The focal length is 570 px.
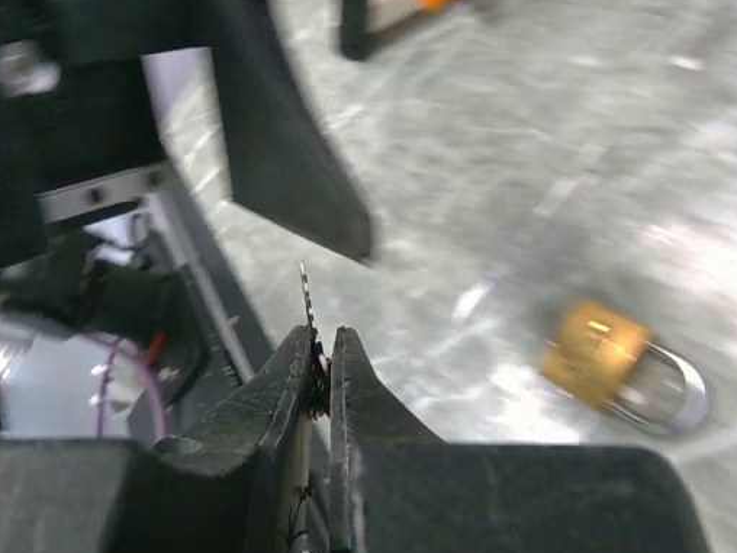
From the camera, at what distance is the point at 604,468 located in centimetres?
3.4

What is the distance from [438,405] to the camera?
0.28 meters

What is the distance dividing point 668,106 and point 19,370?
0.79 metres

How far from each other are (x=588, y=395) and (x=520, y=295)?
61 mm

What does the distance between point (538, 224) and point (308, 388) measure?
0.19 metres

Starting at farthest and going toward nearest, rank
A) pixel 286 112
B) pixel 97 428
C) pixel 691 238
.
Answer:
pixel 97 428 → pixel 691 238 → pixel 286 112

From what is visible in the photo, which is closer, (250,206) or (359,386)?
(359,386)

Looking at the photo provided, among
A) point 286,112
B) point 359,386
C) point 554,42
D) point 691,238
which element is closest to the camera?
point 359,386

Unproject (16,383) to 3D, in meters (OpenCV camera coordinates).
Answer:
(-0.460, 0.141, 0.725)

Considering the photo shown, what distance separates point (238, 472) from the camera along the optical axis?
4.6 cm

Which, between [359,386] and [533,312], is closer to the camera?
[359,386]

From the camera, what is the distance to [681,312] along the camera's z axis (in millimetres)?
218

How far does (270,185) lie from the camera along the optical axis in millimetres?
173

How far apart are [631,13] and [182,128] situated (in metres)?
0.48

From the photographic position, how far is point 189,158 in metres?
0.57

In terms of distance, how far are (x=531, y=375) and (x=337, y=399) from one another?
17.4cm

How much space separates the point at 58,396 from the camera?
60.9cm

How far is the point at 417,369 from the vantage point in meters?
0.29

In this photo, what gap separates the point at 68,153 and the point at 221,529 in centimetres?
16.0

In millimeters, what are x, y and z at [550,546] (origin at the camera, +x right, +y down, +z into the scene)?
(10, 14, 31)

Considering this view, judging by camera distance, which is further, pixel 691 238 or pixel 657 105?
pixel 657 105

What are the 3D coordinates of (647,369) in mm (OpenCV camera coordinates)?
(105, 35, 219)

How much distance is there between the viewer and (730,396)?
199mm
